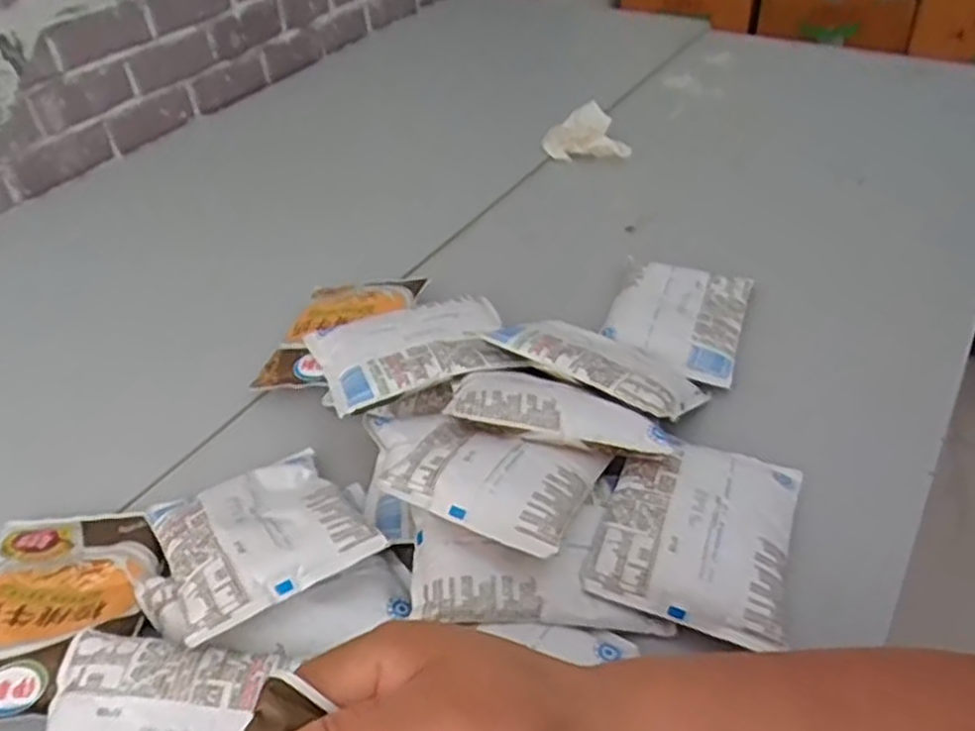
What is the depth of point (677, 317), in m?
0.556
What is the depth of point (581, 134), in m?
0.773
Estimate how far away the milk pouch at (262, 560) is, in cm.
41.6
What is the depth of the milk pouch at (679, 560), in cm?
41.9
